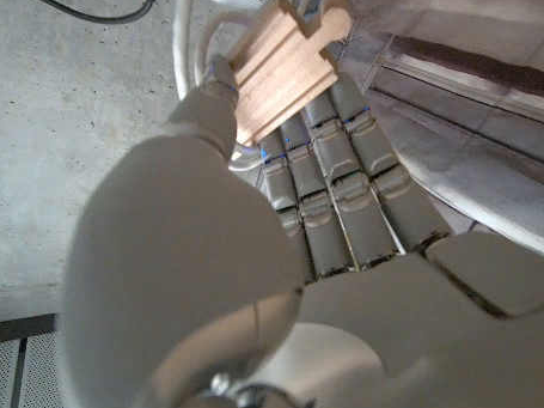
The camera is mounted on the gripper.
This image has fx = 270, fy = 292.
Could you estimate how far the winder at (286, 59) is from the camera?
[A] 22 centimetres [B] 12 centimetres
B
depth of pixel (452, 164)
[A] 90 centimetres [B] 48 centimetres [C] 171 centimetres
B
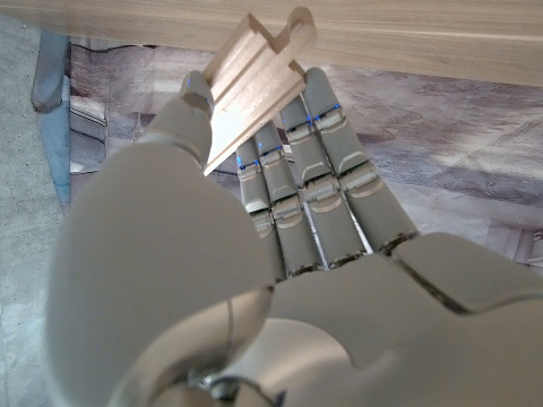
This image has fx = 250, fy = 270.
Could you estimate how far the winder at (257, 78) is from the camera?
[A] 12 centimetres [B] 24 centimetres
A
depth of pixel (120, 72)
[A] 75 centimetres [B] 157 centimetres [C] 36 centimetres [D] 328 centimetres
A
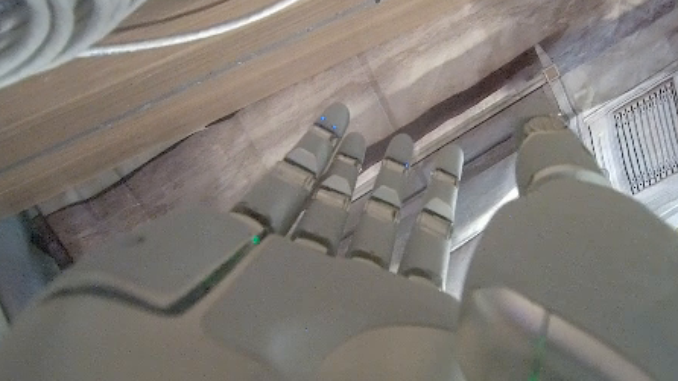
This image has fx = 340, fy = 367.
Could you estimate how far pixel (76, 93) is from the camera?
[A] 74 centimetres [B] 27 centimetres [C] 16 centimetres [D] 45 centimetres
B
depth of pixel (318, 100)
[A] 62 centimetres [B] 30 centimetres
A
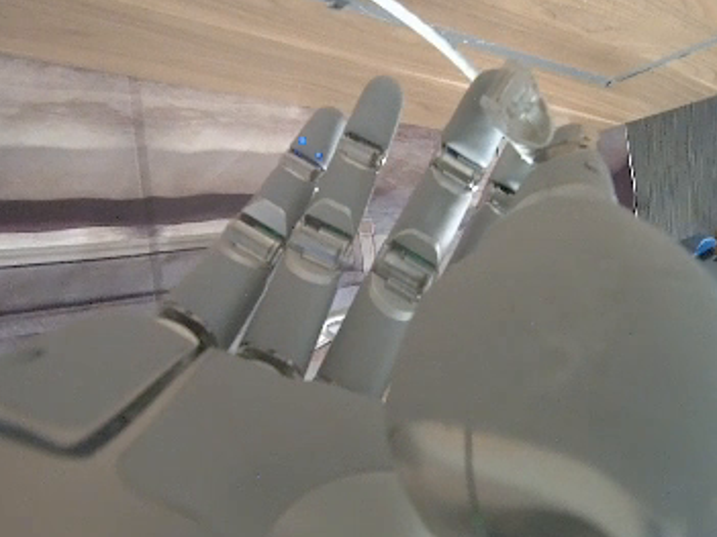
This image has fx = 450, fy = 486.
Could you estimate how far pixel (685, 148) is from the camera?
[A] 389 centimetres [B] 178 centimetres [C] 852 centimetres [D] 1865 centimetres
B
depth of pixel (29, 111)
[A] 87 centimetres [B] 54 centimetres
B
